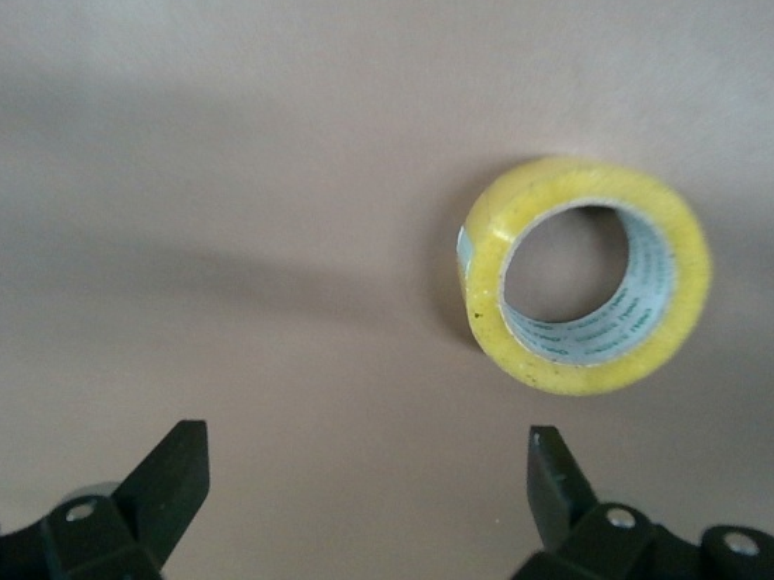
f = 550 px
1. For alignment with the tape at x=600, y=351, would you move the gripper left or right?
Right.
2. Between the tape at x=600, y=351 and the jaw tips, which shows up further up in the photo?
The tape at x=600, y=351.
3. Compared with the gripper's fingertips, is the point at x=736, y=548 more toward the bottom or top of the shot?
Bottom.
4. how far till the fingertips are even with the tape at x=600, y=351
About 9.9 centimetres.
